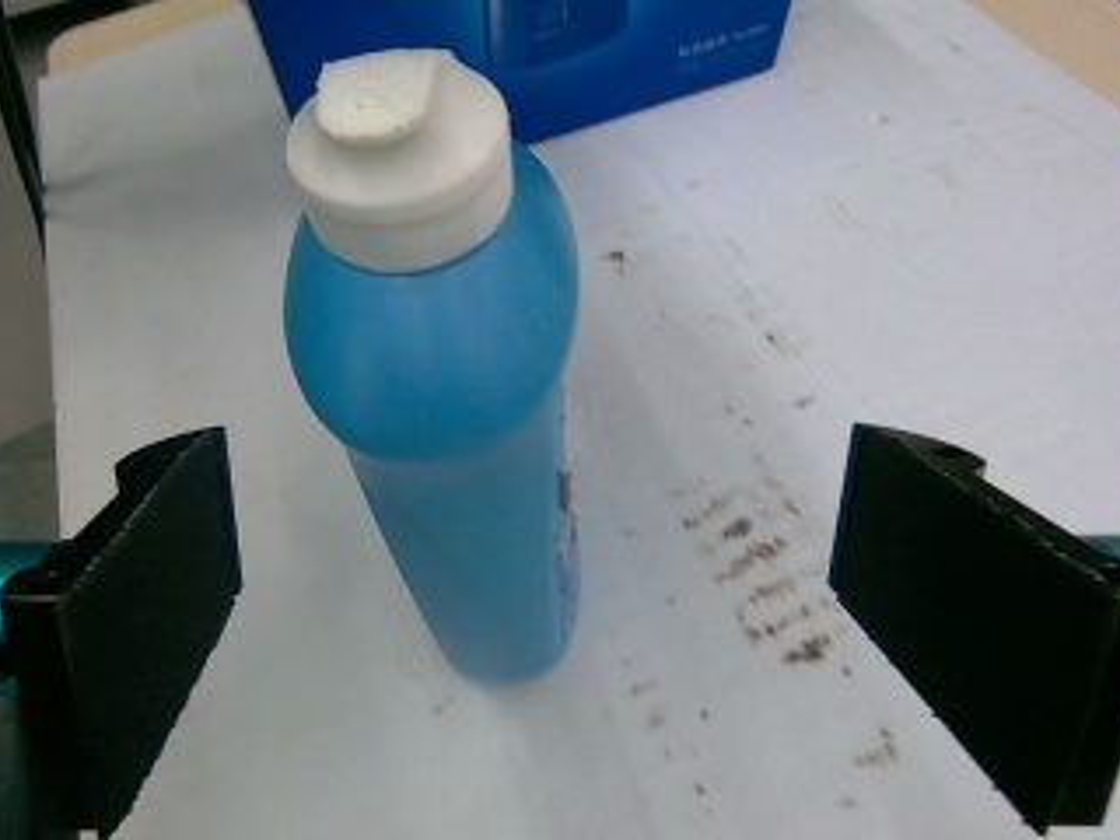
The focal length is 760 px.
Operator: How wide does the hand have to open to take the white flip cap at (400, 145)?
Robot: 30mm.
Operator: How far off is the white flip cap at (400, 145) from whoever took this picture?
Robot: 99mm.
